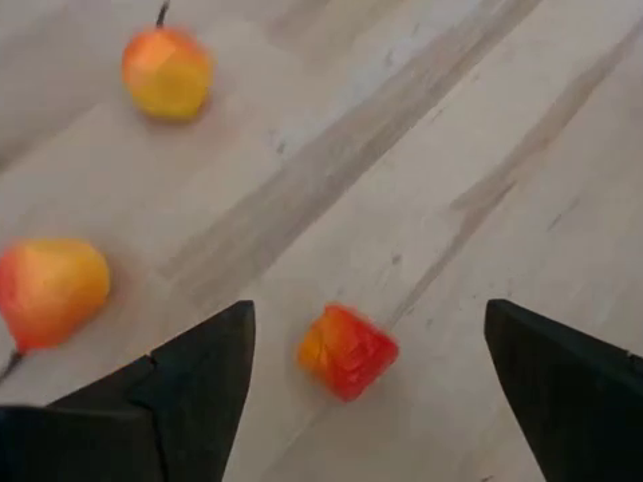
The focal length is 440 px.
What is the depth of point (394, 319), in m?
0.153
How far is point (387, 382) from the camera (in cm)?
14.6
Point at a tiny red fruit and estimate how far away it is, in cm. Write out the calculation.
Position in the image: (347, 351)
Edges: (310, 325), (376, 377)
Size in the image = √((376 − 310)² + (377 − 325)²) = 84 px
Real size ≈ 2.5 cm
Distance = focal length × real size ÷ size in the image = 440 × 2.5 ÷ 84 = 13.1 cm
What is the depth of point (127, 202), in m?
0.154
